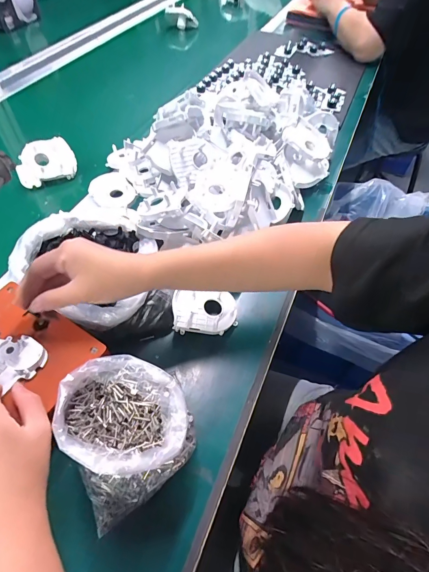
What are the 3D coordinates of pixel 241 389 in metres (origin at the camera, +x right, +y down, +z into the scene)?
(0.031, 0.122, 0.373)

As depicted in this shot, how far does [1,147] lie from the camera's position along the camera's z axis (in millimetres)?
847

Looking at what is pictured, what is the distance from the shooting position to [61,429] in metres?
0.256

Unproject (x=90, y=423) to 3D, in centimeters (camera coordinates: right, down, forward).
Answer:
(-11.3, 12.6, 28.4)

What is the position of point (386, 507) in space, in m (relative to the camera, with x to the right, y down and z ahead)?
(0.100, 0.130, 0.185)

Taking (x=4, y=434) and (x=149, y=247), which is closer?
(x=4, y=434)

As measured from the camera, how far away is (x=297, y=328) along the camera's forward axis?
2.231 feet

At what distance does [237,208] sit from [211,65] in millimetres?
900

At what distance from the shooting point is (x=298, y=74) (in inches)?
32.70

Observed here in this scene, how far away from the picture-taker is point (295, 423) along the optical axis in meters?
0.371

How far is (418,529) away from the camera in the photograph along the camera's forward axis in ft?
0.548

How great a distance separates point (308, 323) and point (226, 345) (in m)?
0.308

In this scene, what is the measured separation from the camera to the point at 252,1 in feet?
5.304

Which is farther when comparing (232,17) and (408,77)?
(232,17)

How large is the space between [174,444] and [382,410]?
15.9cm

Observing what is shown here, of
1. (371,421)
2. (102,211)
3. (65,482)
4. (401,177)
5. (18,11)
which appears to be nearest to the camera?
(371,421)

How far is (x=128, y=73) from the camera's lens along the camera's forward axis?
1.083 m

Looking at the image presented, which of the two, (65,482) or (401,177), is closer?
(65,482)

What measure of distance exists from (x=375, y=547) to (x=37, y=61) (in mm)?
1186

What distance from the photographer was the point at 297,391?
0.551 m

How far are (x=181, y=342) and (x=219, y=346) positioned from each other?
0.047 metres

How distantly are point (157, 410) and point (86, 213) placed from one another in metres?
0.383

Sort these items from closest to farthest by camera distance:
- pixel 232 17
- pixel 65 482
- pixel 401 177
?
pixel 65 482, pixel 232 17, pixel 401 177
